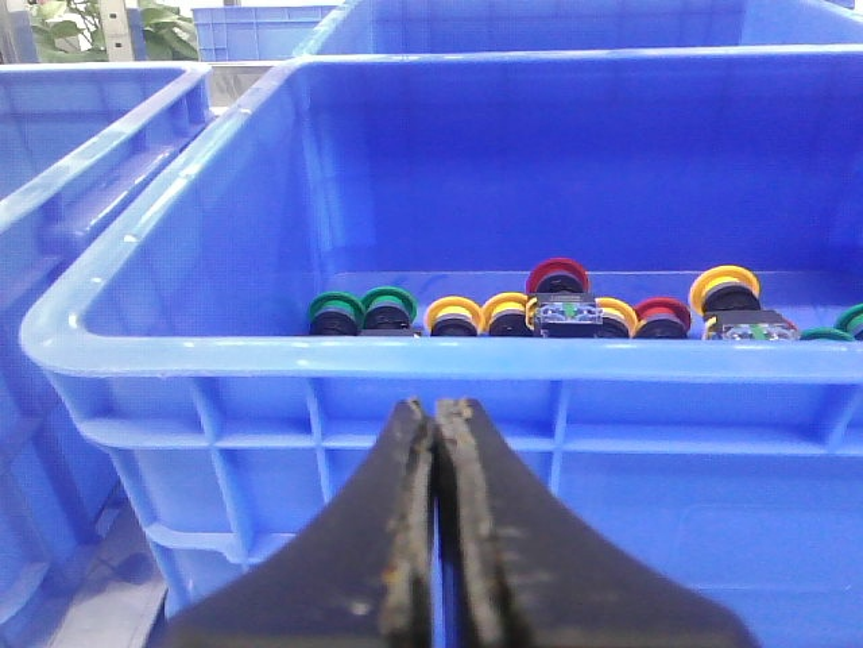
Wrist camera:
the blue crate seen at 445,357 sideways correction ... 4 mm to the right
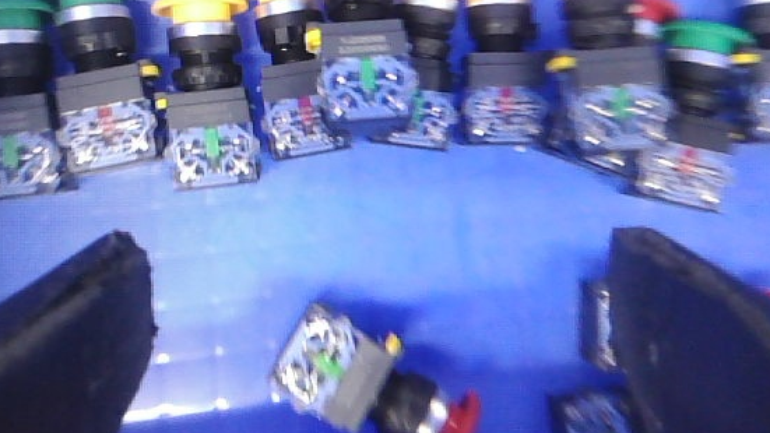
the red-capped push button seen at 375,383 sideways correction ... 2 mm to the right
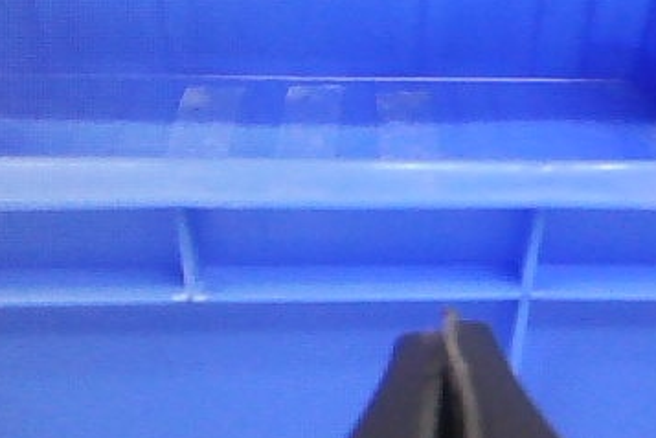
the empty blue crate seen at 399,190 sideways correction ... 8 mm to the left
